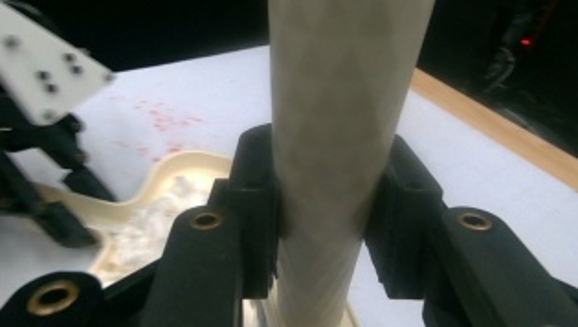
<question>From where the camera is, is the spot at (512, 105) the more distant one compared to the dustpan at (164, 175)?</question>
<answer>yes</answer>
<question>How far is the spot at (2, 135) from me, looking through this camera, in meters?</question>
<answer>0.234 m</answer>
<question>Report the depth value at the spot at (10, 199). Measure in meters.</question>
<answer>0.232 m</answer>
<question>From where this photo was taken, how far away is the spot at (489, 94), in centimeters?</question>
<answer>176.7 cm</answer>
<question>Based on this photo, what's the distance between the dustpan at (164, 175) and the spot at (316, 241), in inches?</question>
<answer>10.2 in</answer>
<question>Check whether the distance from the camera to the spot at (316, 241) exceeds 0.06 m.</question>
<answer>yes</answer>
